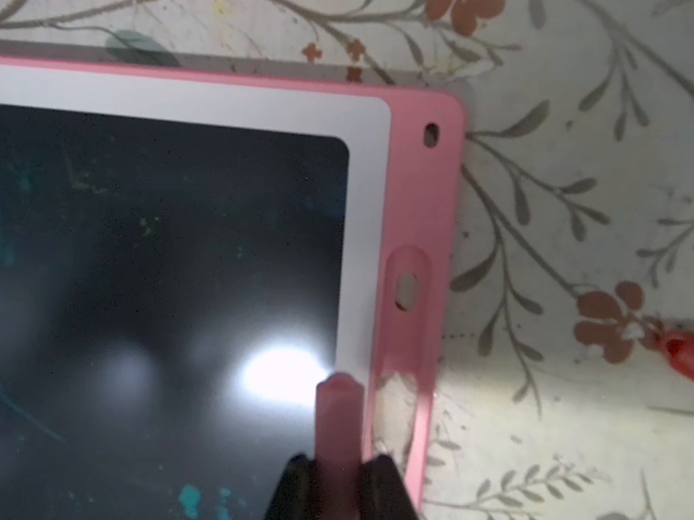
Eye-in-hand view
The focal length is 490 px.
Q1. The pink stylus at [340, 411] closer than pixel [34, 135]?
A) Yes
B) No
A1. A

